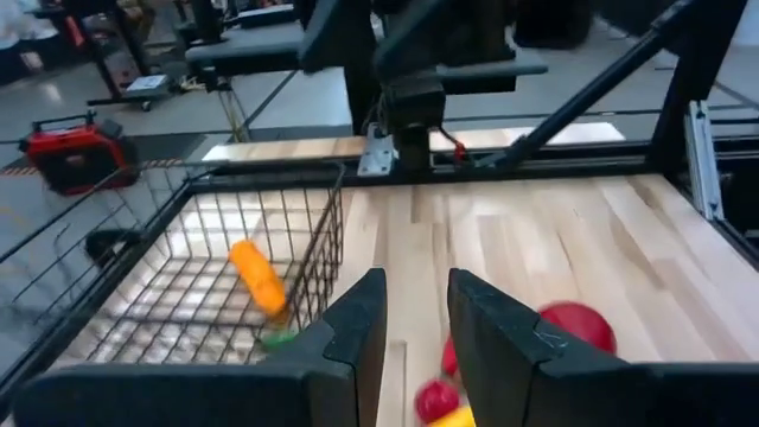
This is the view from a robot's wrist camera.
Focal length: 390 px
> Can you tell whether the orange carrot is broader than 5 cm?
No.
